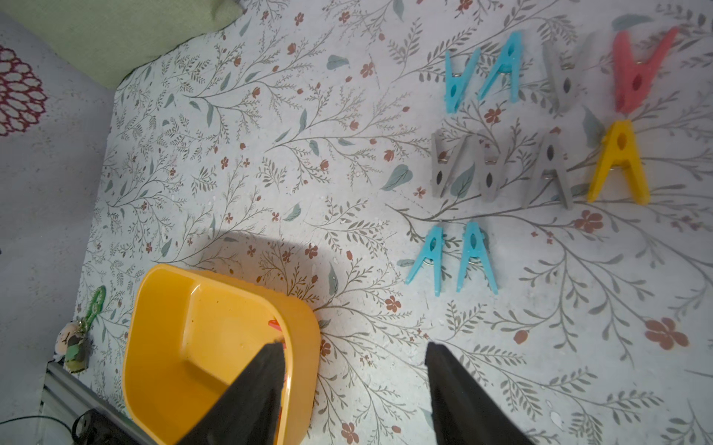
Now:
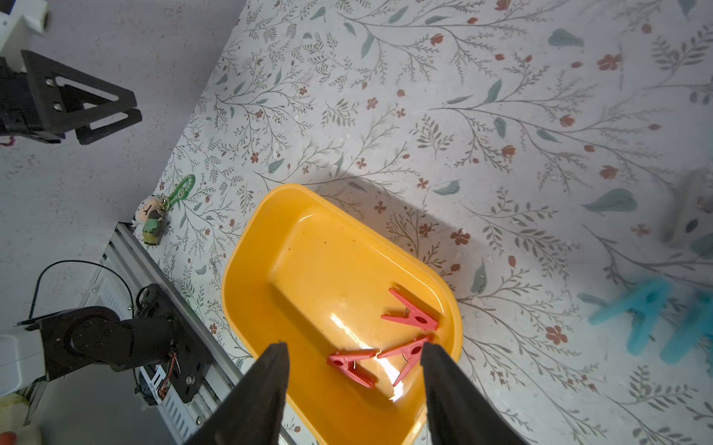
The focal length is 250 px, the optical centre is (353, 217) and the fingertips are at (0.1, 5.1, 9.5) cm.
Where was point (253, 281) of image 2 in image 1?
[164, 366]
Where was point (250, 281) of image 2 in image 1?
[161, 367]
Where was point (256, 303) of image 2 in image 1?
[170, 387]
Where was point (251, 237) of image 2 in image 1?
[140, 329]
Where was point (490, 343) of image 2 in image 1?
[353, 334]
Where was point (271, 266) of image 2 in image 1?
[180, 344]
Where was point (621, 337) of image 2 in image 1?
[430, 284]
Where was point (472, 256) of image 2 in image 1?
[323, 264]
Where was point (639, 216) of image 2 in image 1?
[416, 182]
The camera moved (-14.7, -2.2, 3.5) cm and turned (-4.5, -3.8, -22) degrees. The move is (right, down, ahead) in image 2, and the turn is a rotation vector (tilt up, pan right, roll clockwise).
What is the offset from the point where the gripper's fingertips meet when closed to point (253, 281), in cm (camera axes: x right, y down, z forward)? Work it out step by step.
Same point in image 1: (164, 366)
Lens distortion: small
With the camera's turn undone = (164, 366) rotated by (4.5, 3.8, 22) degrees = (159, 264)
Parallax in x = 159 − 253 = -94 px
Pixels from centre = 159 − 353 = -194 px
Depth = (focal length × move right − pixels from centre × move ahead) / parallax = (250 × (-14.7) − (-194) × 3.5) / (-94) = (-3675 − (-679)) / (-94) = -2996 / (-94) = 31.9 cm
Right of the camera ≈ -12.8 cm
Down from the camera ≈ 7.6 cm
From the fingertips = (right, down, depth) − fingertips = (-12.8, 7.6, 31.9) − (0.1, 5.1, 9.5) = (-12.9, 2.5, 22.4) cm
Between the fingers? no
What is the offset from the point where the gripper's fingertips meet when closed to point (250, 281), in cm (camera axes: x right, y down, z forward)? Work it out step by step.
Same point in image 1: (161, 367)
Lens distortion: small
With the camera's turn undone = (161, 367) rotated by (4.5, 3.8, 22) degrees = (157, 263)
Parallax in x = 157 − 250 = -93 px
Pixels from centre = 157 − 353 = -196 px
Depth = (focal length × move right − pixels from centre × move ahead) / parallax = (250 × (-14.7) − (-196) × 3.5) / (-93) = (-3675 − (-686)) / (-93) = -2989 / (-93) = 32.1 cm
Right of the camera ≈ -13.3 cm
Down from the camera ≈ 7.6 cm
From the fingertips = (right, down, depth) − fingertips = (-13.3, 7.6, 32.1) − (0.1, 5.1, 9.5) = (-13.4, 2.5, 22.6) cm
Between the fingers? no
